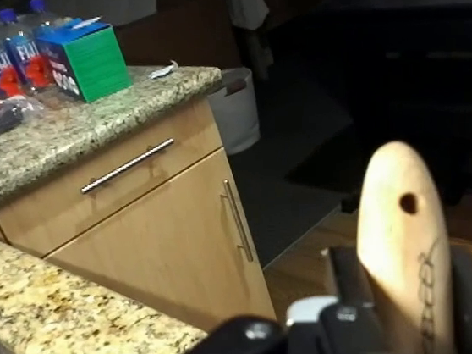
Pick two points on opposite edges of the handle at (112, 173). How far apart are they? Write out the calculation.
Physical size ≈ 20.0 cm
Endpoints: (80, 192), (173, 139)
Size in the image = √((173 − 80)² + (192 − 139)²) = 107 px
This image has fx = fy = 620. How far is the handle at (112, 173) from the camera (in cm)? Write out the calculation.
Distance = focal length × physical size ÷ size in the image = 620 × 20.0 ÷ 107 = 115.9 cm
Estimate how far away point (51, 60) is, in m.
1.245
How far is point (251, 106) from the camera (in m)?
2.932
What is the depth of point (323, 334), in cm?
12.4
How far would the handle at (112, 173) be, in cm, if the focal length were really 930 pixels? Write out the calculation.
Distance = focal length × physical size ÷ size in the image = 930 × 20.0 ÷ 107 = 173.8 cm
